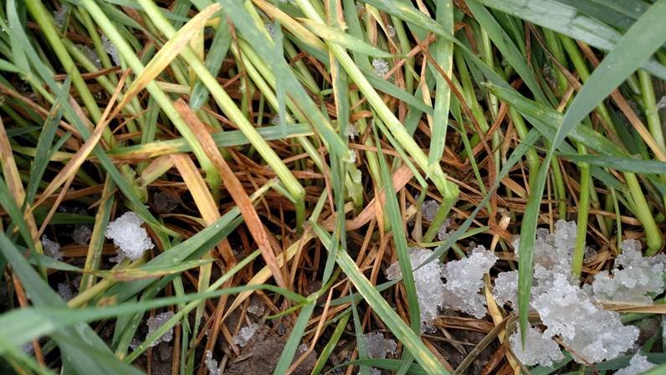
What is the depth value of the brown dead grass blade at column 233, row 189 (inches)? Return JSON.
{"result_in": 14.8}
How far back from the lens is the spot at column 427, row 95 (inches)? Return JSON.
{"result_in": 15.8}
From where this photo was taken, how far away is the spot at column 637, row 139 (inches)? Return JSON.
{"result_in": 16.1}
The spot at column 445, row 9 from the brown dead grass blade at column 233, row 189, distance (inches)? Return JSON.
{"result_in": 4.8}
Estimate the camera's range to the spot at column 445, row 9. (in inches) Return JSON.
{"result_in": 15.5}
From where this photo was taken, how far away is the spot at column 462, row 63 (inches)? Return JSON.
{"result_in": 16.1}
